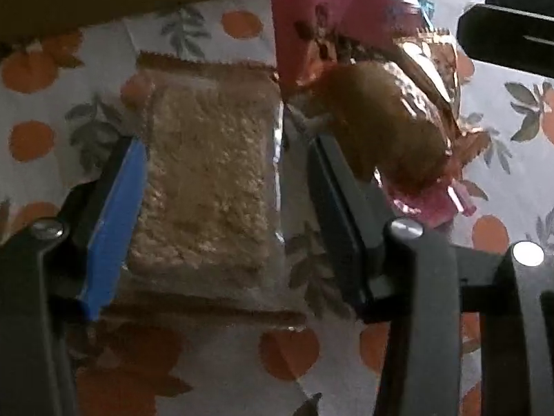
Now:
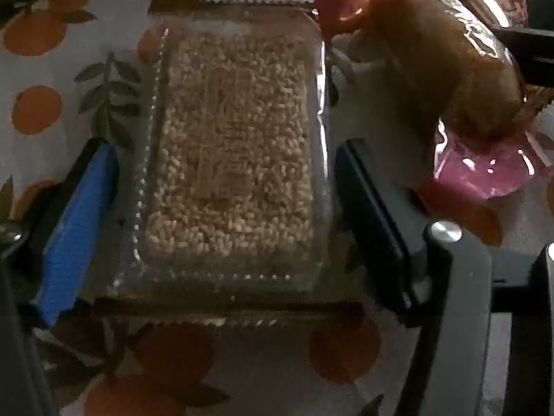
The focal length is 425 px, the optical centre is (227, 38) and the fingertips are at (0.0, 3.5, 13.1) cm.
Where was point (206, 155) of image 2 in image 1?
[182, 189]
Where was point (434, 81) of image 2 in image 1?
[374, 136]
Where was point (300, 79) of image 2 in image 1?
[260, 131]
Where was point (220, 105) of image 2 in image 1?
[194, 149]
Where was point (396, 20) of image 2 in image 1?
[344, 83]
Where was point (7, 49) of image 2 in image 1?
[4, 84]
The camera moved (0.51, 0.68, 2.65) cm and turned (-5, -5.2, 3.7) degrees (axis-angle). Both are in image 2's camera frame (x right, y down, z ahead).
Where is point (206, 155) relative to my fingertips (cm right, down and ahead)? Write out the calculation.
Same point in image 1: (182, 189)
Lens distortion: too large to triangulate
Estimated depth ≈ 10.6 cm
Right of the camera = (x - centre x) · depth / focal length = (206 - 227) · 10.6 / 425 = -0.5 cm
Down from the camera = (y - centre y) · depth / focal length = (155 - 38) · 10.6 / 425 = 2.9 cm
From the fingertips = (right, down, depth) - fingertips = (-0.5, 2.9, 10.6) - (0.0, 3.5, 13.1) = (-0.5, -0.6, -2.5) cm
Would the fingertips close on that exact spot? maybe
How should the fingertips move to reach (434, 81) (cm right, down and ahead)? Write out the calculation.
Same point in image 1: (374, 136)
Lens distortion: too large to triangulate
Estimated depth ≈ 11.2 cm
Right of the camera ≈ 6.0 cm
Down from the camera ≈ 1.2 cm
From the fingertips = (right, down, depth) - fingertips = (6.0, 1.2, 11.2) - (0.0, 3.5, 13.1) = (6.0, -2.3, -1.9) cm
Would the fingertips close on that exact spot? no
